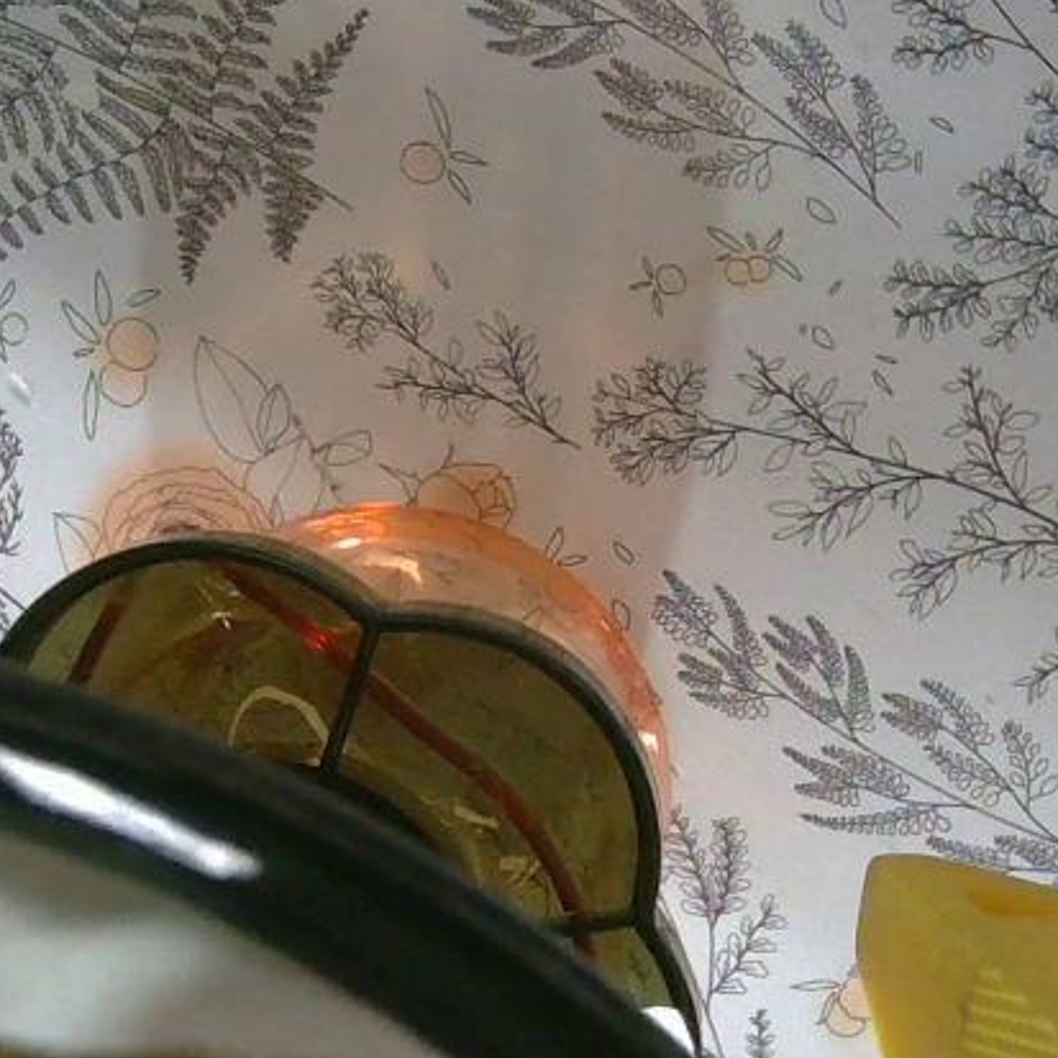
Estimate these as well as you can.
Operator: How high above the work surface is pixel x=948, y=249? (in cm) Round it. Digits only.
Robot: 0
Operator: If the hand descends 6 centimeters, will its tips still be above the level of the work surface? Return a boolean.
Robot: True
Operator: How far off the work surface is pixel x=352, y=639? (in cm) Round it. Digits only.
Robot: 9
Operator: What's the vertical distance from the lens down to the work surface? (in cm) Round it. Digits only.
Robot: 19
